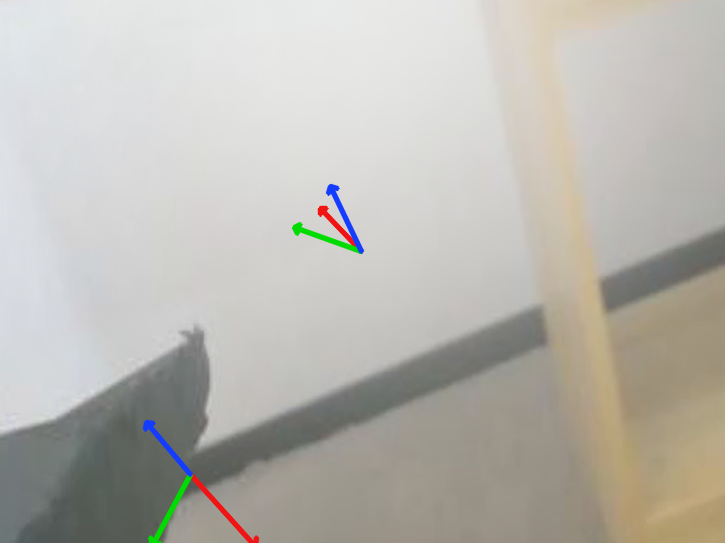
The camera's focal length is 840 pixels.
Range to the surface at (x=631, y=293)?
roughly 1.20 m
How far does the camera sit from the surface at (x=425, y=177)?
roughly 1.21 m
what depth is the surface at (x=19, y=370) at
roughly 1.29 m
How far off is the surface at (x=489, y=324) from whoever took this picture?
roughly 1.25 m
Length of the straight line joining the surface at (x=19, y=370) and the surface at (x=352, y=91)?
roughly 0.57 m
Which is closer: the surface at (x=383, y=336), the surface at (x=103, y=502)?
the surface at (x=103, y=502)
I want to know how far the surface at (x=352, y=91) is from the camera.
roughly 1.20 m
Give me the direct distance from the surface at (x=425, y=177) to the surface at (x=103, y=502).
roughly 1.13 m
